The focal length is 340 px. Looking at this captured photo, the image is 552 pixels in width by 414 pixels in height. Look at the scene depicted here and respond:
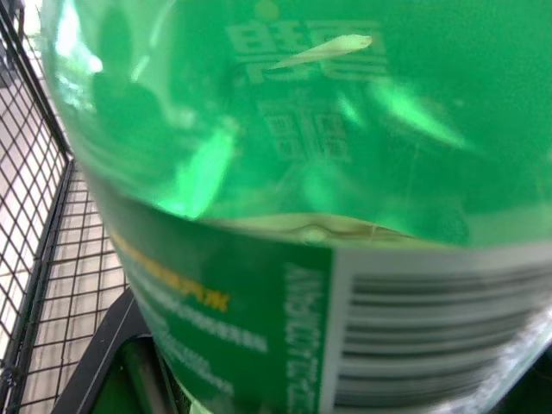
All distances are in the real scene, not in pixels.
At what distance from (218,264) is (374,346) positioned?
0.083 feet

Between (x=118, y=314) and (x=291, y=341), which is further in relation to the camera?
(x=118, y=314)

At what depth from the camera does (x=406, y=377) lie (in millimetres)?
79

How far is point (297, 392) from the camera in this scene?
2.89 inches

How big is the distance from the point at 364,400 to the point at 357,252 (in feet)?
0.191

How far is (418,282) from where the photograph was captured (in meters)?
0.040

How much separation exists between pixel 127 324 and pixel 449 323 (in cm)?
6.7

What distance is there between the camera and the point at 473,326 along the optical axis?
7.8 cm

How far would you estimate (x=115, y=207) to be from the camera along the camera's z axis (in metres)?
0.050

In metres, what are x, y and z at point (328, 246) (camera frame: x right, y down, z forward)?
(0.006, 0.005, 0.041)

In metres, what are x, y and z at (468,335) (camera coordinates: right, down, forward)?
(0.045, 0.030, 0.079)

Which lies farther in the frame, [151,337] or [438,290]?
[151,337]

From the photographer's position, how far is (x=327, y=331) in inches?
1.61

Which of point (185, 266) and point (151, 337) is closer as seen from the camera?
point (185, 266)

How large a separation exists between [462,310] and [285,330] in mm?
44

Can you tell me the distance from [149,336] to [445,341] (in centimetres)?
6.5

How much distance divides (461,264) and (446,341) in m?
0.047

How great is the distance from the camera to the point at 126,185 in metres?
0.088

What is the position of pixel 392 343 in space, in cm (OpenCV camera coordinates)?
(1.7, 2.0, 4.9)

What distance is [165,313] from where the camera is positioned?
0.196 feet

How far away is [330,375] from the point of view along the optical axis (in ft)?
0.162
